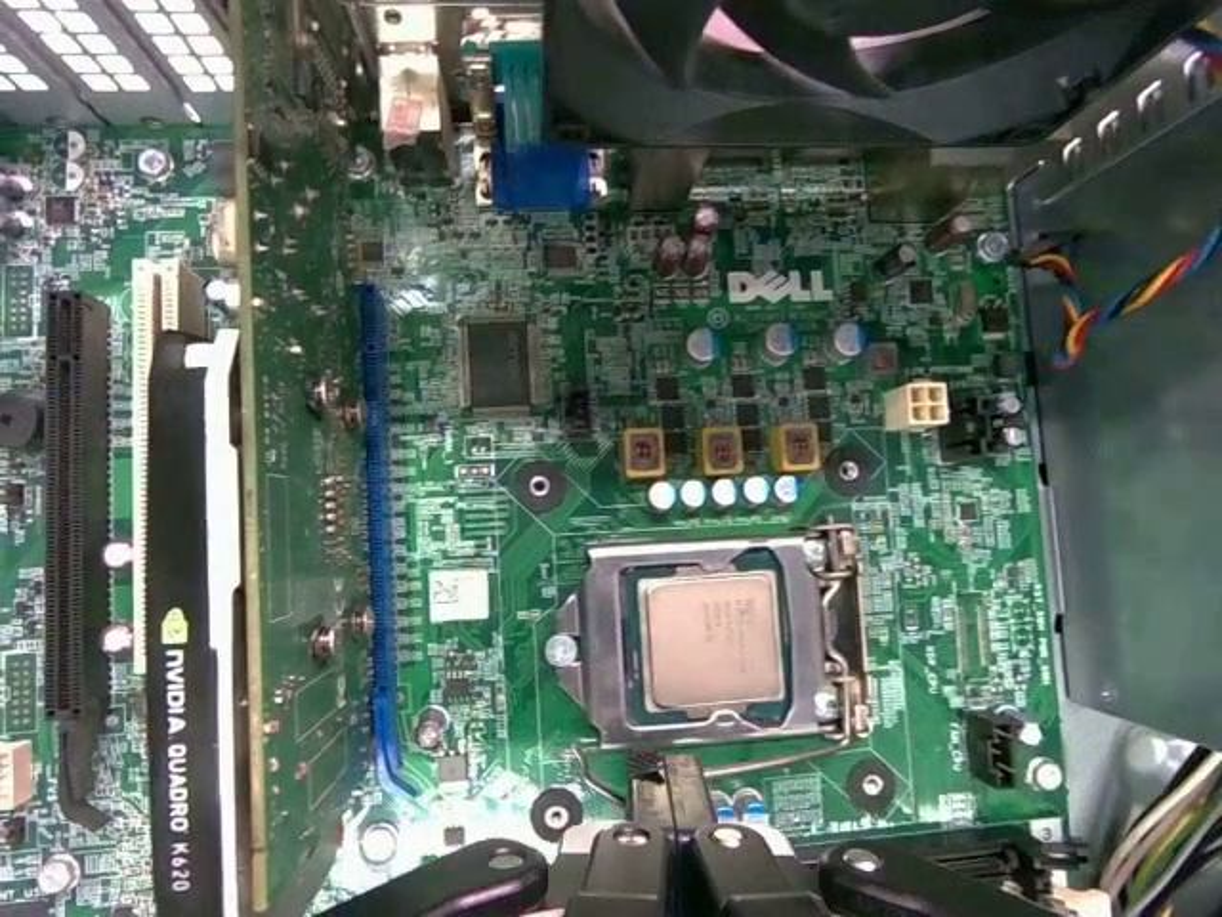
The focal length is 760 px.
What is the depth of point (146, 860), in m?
0.160
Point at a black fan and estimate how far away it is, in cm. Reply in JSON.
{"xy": [642, 71], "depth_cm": 11.9}
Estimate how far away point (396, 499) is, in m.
0.173
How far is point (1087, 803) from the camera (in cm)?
19.4
